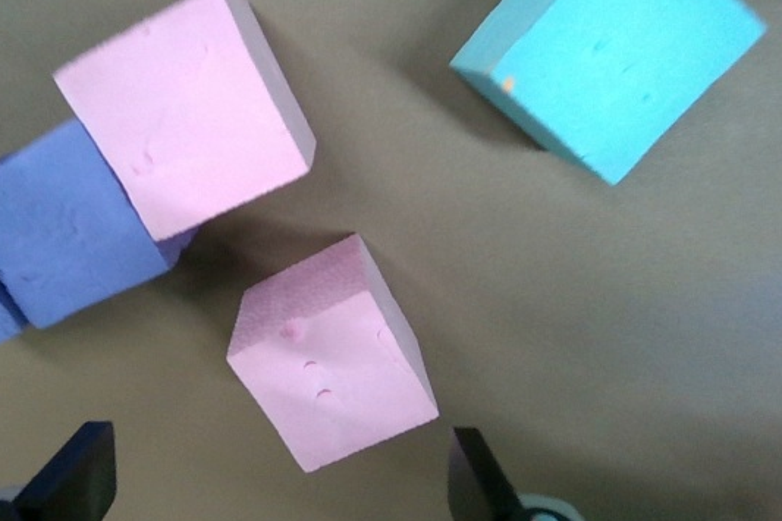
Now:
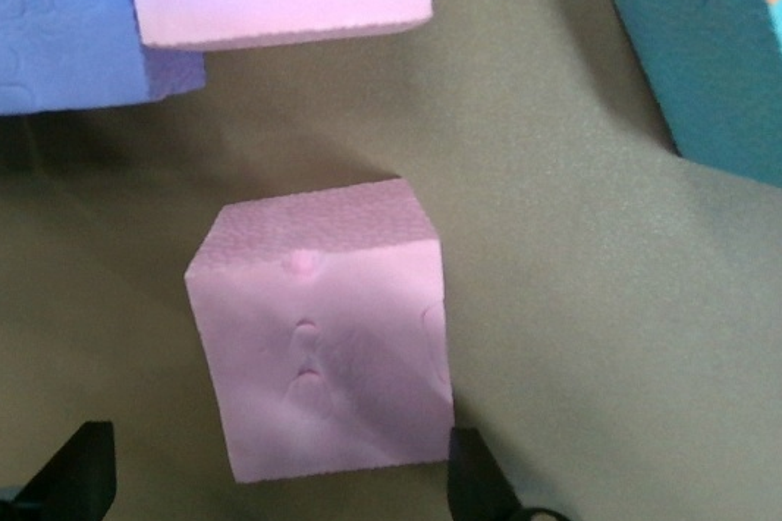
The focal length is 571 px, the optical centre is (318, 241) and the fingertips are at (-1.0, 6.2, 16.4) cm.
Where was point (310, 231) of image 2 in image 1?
[296, 301]
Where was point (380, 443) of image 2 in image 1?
[386, 422]
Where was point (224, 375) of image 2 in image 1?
[273, 410]
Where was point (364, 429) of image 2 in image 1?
[372, 416]
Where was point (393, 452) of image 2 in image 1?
[397, 425]
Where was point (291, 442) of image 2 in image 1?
[329, 438]
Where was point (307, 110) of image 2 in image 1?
[276, 211]
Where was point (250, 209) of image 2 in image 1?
[261, 290]
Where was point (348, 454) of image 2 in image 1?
[368, 434]
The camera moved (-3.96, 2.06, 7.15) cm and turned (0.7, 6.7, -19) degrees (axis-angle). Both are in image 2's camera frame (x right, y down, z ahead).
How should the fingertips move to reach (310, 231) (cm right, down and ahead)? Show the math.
Same point in image 1: (296, 301)
Lens distortion: small
Without the rotation = (296, 301) rotated by (-0.7, -6.7, 19) degrees = (210, 287)
Parallax in x = 210 - 310 = -100 px
Pixels from centre = 210 - 318 = -108 px
Depth = (focal length × move right - pixels from centre × move ahead) / parallax = (571 × (-3.96) - (-108) × 7.15) / (-100) = (-2261.16 - (-772.2)) / (-100) = -1488.96 / (-100) = 14.9 cm
Right of the camera = (x - centre x) × depth / focal length = (310 - 318) × 14.9 / 571 = -0.2 cm
Down from the camera = (y - centre y) × depth / focal length = (231 - 241) × 14.9 / 571 = -0.3 cm
Offset = (right, down, depth) - fingertips = (-0.2, -0.3, 14.9) - (-1.0, 6.2, 16.4) = (0.8, -6.5, -1.5) cm
If I closed now, would that point be between the fingertips? no
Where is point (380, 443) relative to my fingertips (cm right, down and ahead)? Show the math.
Same point in image 1: (386, 422)
Lens distortion: small
Without the rotation = (386, 422) rotated by (-0.7, -6.7, 19) degrees = (256, 431)
Parallax in x = 256 - 380 = -124 px
Pixels from centre = 256 - 318 = -62 px
Depth = (focal length × move right - pixels from centre × move ahead) / parallax = (571 × (-3.96) - (-62) × 7.15) / (-124) = (-2261.16 - (-443.3)) / (-124) = -1817.86 / (-124) = 14.7 cm
Right of the camera = (x - centre x) × depth / focal length = (380 - 318) × 14.7 / 571 = 1.6 cm
Down from the camera = (y - centre y) × depth / focal length = (443 - 241) × 14.7 / 571 = 5.2 cm
Offset = (right, down, depth) - fingertips = (1.6, 5.2, 14.7) - (-1.0, 6.2, 16.4) = (2.6, -1.0, -1.7) cm
If I closed now, would that point be between the fingertips? maybe
